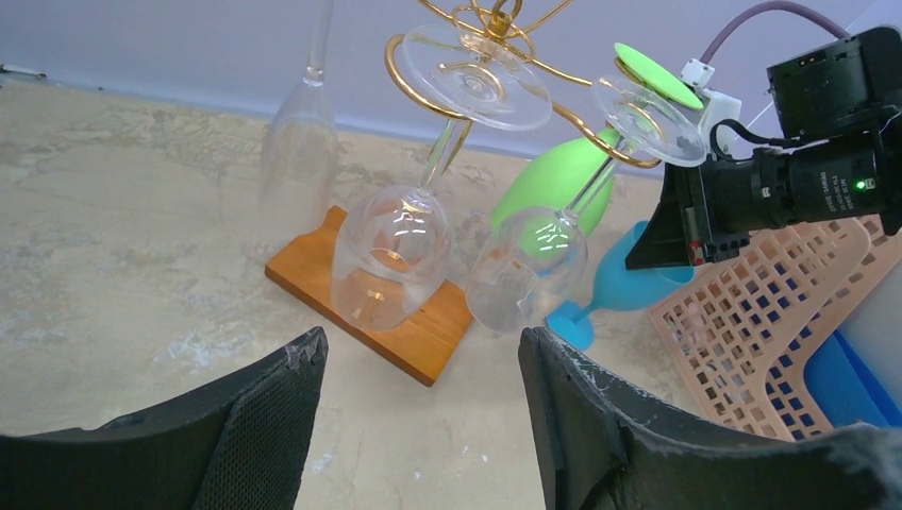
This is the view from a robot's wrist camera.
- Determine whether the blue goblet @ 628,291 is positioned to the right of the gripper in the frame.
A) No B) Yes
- B
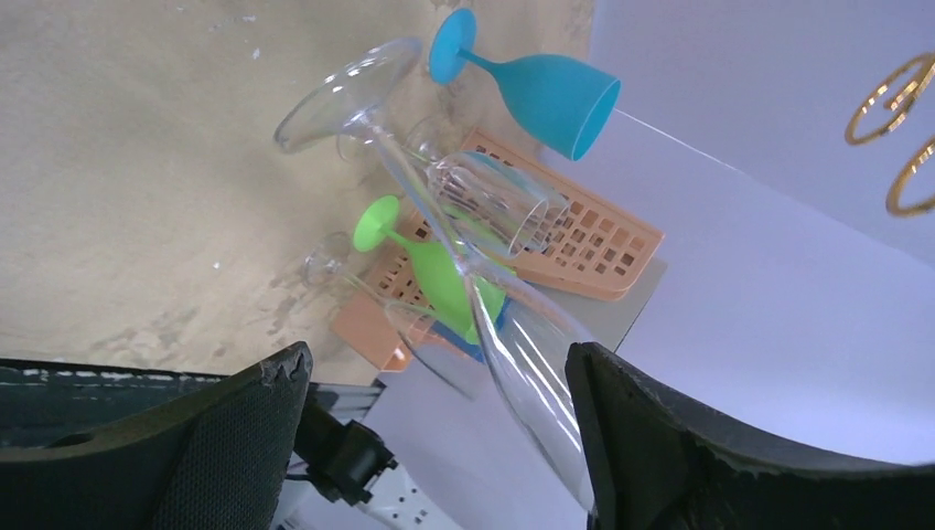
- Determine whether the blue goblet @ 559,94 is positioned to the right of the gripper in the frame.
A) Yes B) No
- A
